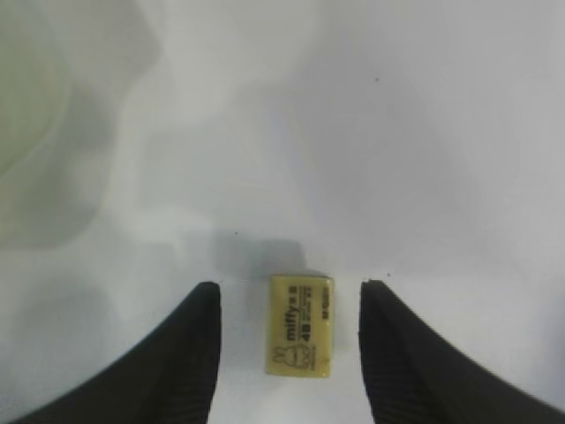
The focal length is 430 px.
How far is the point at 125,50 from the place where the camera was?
0.163 m

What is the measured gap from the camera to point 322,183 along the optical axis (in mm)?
158

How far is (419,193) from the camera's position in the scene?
6.22 inches

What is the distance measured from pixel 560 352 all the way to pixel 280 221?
4.26 inches

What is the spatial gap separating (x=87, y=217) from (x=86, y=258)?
0.015 metres

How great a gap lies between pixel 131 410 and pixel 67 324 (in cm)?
10.6

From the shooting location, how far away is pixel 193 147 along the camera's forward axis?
160 millimetres

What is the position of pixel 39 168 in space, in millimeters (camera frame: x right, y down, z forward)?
(-89, -11, 159)

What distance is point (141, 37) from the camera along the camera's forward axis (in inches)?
6.41

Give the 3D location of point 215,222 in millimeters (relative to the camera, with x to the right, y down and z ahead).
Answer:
(-24, 9, 157)

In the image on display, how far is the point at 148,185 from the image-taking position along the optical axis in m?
0.159

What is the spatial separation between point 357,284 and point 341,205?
0.029 m

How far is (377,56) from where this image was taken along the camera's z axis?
162 mm

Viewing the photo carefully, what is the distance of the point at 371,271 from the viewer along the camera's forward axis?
15.6 centimetres

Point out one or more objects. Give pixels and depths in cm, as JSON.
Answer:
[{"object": "yellow eraser", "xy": [302, 336], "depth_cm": 14.3}]
